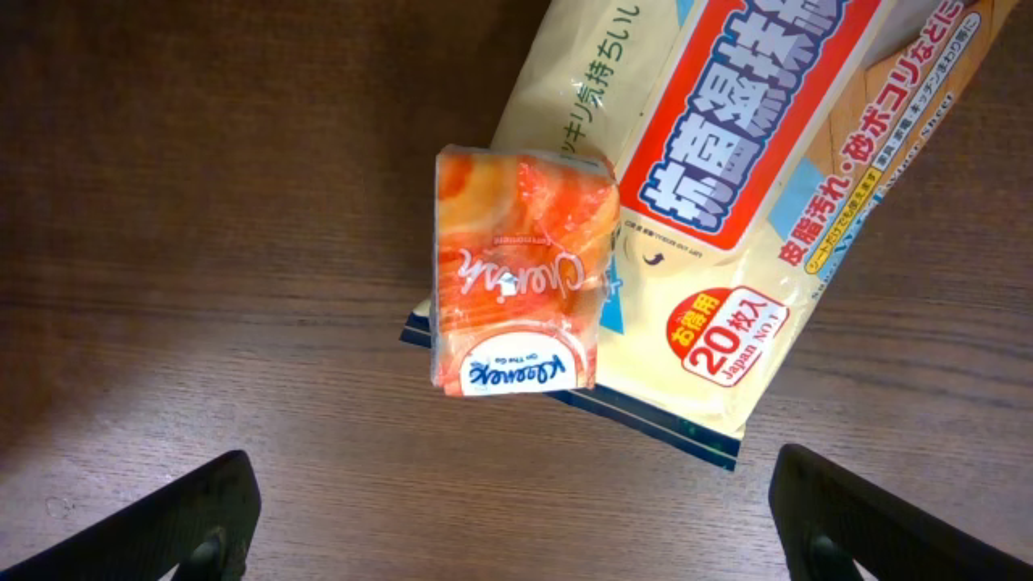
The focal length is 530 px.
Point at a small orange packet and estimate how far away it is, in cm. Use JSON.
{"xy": [528, 204], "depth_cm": 14.8}
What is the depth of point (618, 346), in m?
0.191
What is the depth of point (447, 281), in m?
0.152
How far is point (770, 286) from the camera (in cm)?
17.3
